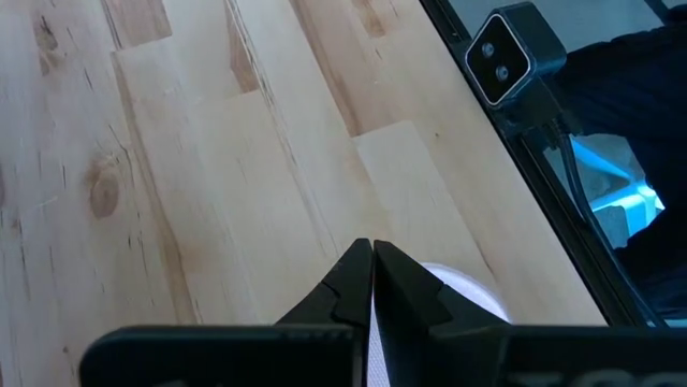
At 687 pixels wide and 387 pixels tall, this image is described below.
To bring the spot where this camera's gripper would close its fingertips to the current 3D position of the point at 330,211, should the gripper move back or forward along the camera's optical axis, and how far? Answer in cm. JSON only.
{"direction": "forward", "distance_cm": 10.4}

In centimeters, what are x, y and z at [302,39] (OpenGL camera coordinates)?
(-3.2, 11.4, -25.1)

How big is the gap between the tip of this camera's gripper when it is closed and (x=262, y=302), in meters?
0.110

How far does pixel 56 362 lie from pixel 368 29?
280 millimetres

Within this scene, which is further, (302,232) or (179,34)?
(179,34)

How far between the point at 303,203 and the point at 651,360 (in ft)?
0.613

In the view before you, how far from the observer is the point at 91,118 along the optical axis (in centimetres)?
22.3

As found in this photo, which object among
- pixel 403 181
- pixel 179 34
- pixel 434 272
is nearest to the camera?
pixel 434 272

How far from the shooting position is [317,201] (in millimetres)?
215

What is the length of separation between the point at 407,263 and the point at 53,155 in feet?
0.785

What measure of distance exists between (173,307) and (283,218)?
78 millimetres

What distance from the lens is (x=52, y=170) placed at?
8.32 inches

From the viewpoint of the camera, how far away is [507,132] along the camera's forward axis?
234 mm

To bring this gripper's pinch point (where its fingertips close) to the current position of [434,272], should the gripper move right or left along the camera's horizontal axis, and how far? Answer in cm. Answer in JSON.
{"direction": "right", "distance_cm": 3.9}

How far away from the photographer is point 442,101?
24.1cm

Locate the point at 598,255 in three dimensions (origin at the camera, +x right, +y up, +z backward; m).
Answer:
(0.156, -0.036, -0.213)

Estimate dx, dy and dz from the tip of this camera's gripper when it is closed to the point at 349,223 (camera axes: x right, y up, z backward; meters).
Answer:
(-0.008, 0.003, -0.102)

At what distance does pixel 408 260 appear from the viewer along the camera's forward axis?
0.287 ft

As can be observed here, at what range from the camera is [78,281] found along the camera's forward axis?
19.3 cm

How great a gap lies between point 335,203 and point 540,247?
0.129 m

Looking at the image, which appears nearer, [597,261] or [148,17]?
[597,261]

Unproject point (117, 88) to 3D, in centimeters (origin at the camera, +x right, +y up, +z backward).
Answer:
(-15.3, 7.2, -23.1)

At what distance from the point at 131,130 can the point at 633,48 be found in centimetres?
72.5

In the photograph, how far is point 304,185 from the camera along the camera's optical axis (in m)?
0.217

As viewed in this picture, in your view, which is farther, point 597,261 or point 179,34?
point 179,34

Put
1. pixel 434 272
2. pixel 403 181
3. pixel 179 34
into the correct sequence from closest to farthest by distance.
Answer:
pixel 434 272, pixel 403 181, pixel 179 34

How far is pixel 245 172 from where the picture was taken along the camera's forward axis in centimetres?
21.8
